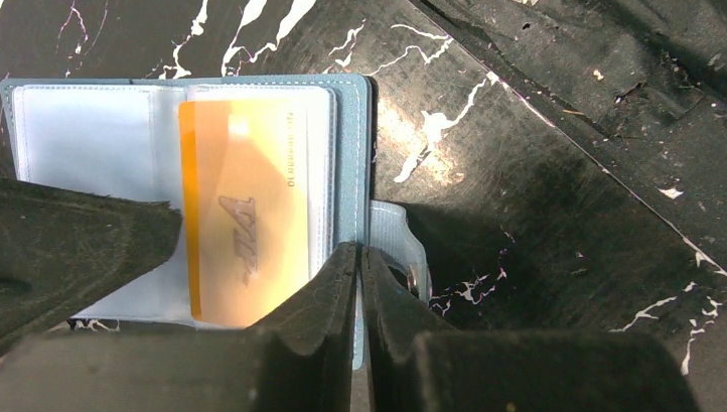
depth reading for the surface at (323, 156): 14.4 cm
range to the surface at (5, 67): 21.5 cm
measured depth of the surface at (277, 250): 15.5 cm
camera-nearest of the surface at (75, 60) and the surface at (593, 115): The surface at (593, 115)
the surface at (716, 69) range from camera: 11.0 cm
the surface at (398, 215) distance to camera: 14.4 cm
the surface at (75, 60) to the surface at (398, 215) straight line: 16.6 cm
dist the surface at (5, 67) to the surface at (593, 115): 26.6 cm
